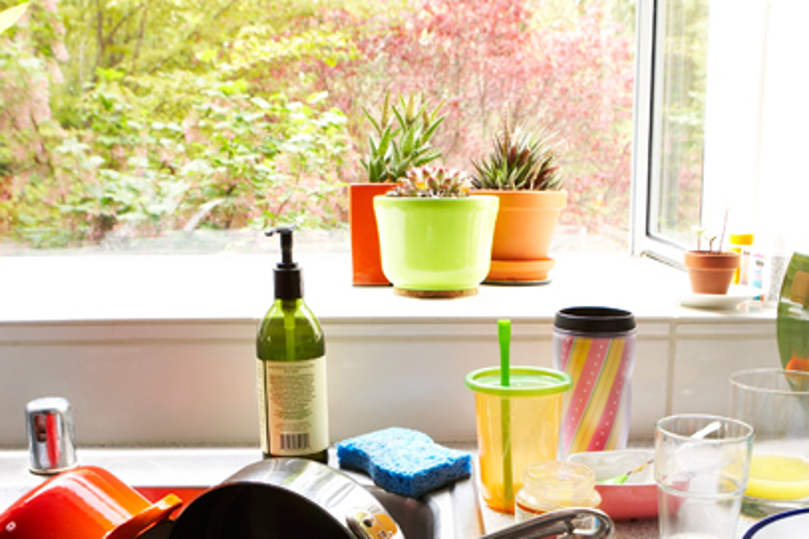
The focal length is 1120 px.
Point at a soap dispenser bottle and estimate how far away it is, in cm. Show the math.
Pixel: (291, 366)
Edges: (283, 227), (297, 456)
Span in pixels = sqrt((297 - 283)^2 + (456 - 227)^2) = 229 px
Actual span ≈ 19.4 cm
Depth = focal length * actual span / span in pixels = 1120 * 19.4 / 229 = 94.9 cm
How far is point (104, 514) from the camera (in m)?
0.824
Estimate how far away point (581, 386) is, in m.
0.986
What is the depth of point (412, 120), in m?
1.302
